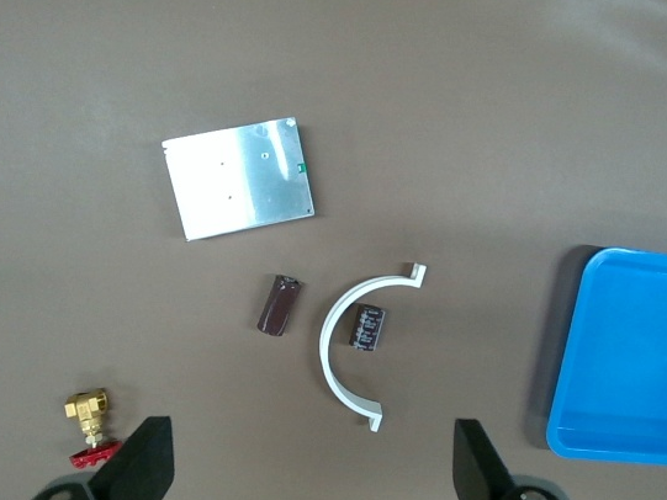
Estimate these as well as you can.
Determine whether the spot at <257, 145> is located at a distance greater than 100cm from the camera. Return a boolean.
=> false
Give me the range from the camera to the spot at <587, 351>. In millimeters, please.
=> roughly 583mm
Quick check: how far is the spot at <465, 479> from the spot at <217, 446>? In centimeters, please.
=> roughly 47.8cm
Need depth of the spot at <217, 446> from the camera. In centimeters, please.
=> roughly 54.8cm
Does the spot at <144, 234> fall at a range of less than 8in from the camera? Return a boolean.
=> false
